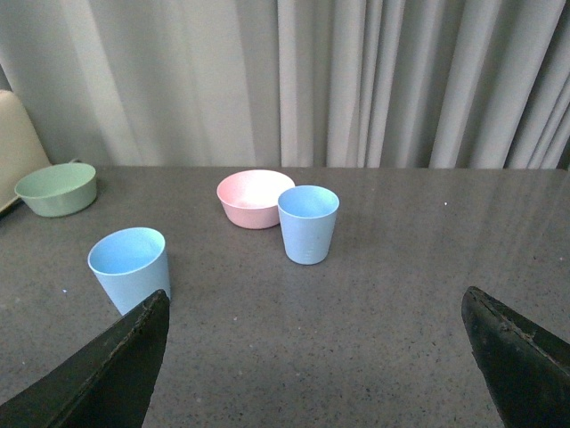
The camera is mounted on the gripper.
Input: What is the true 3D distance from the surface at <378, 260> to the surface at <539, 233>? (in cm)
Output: 25.8 cm
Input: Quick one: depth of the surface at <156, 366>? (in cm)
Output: 9.0 cm
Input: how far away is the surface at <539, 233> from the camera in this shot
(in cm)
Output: 51.9 cm
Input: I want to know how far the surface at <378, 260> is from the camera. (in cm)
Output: 47.0 cm
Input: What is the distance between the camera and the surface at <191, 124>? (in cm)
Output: 69.3 cm
